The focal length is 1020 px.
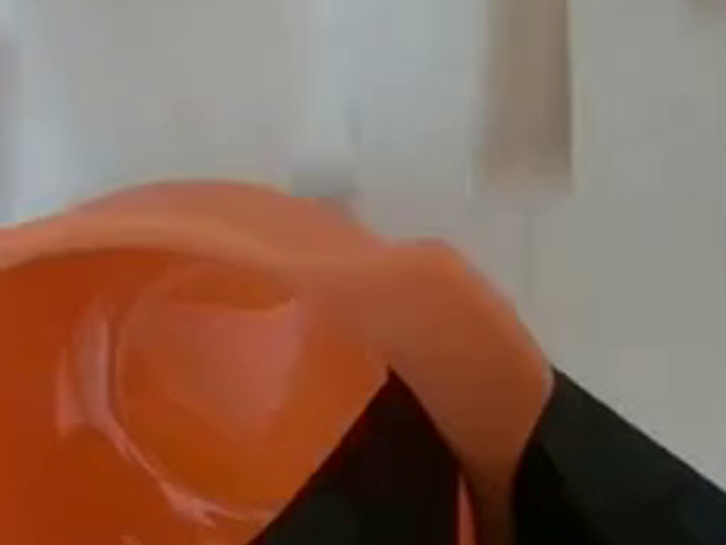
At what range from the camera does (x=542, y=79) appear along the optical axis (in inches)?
6.08

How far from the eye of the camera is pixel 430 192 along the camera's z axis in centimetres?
15.6

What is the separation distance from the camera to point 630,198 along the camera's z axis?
0.157 meters

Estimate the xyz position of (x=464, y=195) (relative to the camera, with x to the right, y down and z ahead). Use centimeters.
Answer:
(1.6, -1.2, 15.6)

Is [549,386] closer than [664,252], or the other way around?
[549,386]

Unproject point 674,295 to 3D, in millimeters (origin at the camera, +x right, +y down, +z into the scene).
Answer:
(49, 4, 158)

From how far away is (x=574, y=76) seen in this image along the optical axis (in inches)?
6.09

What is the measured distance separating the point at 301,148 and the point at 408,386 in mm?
68

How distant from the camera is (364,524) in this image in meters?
0.068

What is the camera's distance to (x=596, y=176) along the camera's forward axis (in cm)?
15.6

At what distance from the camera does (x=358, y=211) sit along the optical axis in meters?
0.155

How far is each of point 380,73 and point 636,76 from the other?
0.130 ft

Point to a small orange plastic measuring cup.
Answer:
(132, 427)

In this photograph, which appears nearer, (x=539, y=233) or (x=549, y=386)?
(x=549, y=386)

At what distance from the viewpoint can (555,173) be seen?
0.156 metres

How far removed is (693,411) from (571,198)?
0.039 m

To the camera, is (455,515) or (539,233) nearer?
(455,515)
